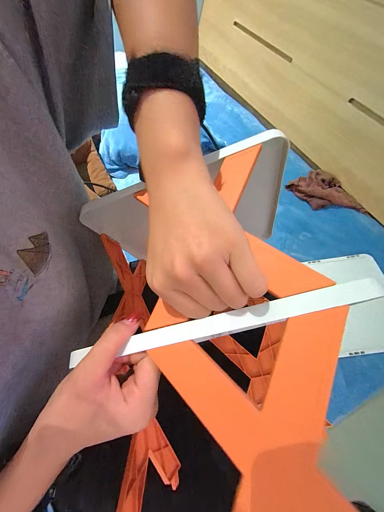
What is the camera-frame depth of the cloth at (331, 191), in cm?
59.9
